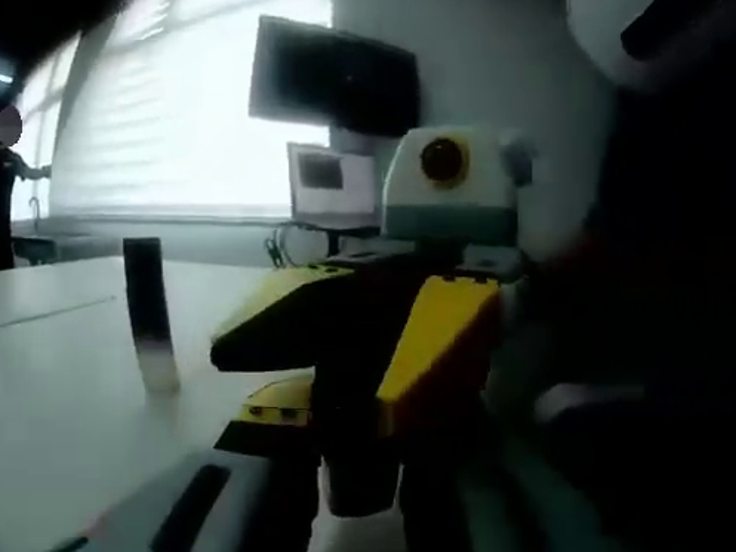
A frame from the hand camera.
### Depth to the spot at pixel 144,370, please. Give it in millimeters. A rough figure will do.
Roughly 199 millimeters from the viewpoint.

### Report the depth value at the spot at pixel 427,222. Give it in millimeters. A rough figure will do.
About 170 millimeters.

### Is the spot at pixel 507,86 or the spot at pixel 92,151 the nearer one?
Going with the spot at pixel 507,86.

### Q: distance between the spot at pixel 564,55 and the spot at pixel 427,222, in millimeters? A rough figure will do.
About 1385 millimeters, straight-line.

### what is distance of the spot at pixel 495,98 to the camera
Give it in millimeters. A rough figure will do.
Around 985 millimeters.

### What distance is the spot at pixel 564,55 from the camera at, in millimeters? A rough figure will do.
The camera is 879 millimeters from the spot at pixel 564,55.

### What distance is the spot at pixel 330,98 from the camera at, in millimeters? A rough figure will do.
I'd estimate 885 millimeters.

